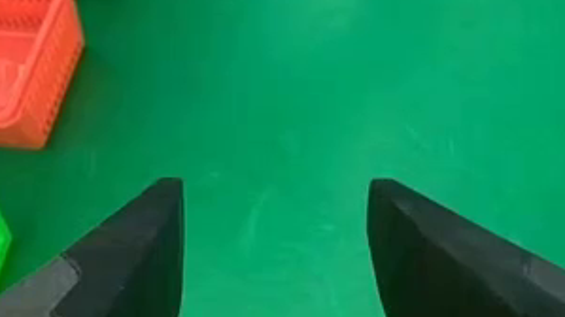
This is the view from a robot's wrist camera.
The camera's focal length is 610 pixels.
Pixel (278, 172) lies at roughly 0.364 m from the camera.
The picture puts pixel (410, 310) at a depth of 0.091 m.
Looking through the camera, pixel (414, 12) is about 0.405 m away.
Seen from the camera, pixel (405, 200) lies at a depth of 0.097 m.
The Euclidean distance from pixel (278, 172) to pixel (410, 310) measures 0.274 m.
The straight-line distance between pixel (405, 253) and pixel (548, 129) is 0.295 m.
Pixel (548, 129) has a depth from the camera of 0.355 m.
